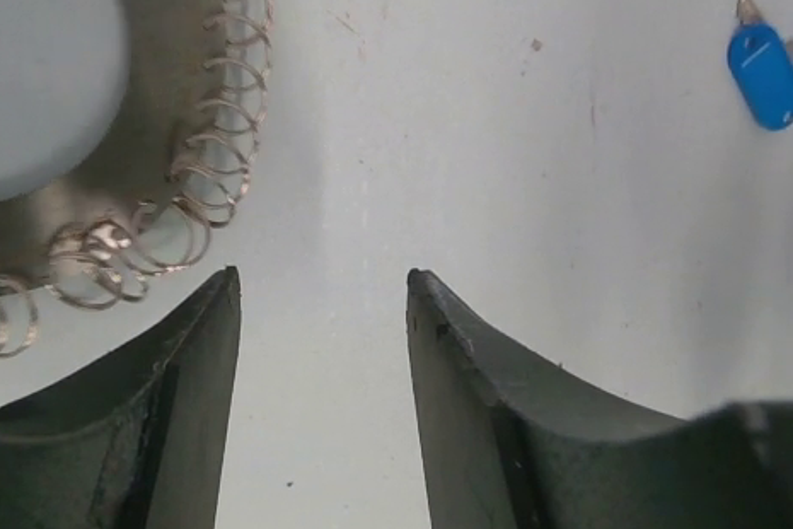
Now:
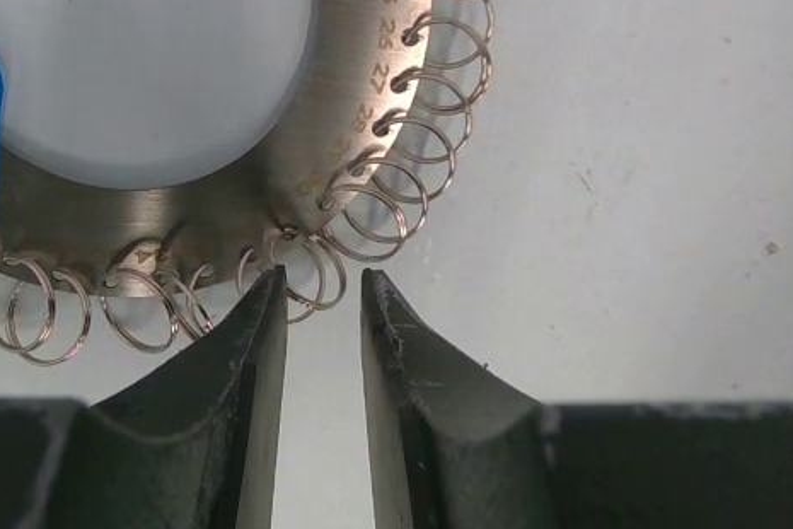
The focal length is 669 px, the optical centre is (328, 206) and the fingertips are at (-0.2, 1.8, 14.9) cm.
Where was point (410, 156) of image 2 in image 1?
[230, 89]
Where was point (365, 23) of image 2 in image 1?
out of view
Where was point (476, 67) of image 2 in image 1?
out of view
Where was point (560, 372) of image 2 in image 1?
[386, 205]
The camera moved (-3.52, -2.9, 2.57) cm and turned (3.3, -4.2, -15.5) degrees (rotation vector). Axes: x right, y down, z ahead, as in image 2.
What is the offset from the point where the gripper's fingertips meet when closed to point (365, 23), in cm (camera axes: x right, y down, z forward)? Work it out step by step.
Same point in image 1: out of view, so can't triangulate
Depth by eye ≈ 15.9 cm
Right of the camera = (x - centre x) * depth / focal length = (365 - 328) * 15.9 / 669 = 0.9 cm
Down from the camera = (y - centre y) * depth / focal length = (23 - 206) * 15.9 / 669 = -4.3 cm
Offset = (right, down, depth) - fingertips = (0.9, -4.3, 15.9) - (-0.2, 1.8, 14.9) = (1.1, -6.1, 1.0) cm
Is that point where the fingertips would close? no
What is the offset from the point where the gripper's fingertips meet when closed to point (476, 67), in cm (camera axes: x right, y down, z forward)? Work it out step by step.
Same point in image 1: out of view, so can't triangulate
Depth by eye ≈ 16.7 cm
Right of the camera = (x - centre x) * depth / focal length = (476 - 328) * 16.7 / 669 = 3.7 cm
Down from the camera = (y - centre y) * depth / focal length = (67 - 206) * 16.7 / 669 = -3.5 cm
Offset = (right, down, depth) - fingertips = (3.7, -3.5, 16.7) - (-0.2, 1.8, 14.9) = (3.9, -5.3, 1.8) cm
Is that point where the fingertips would close? no
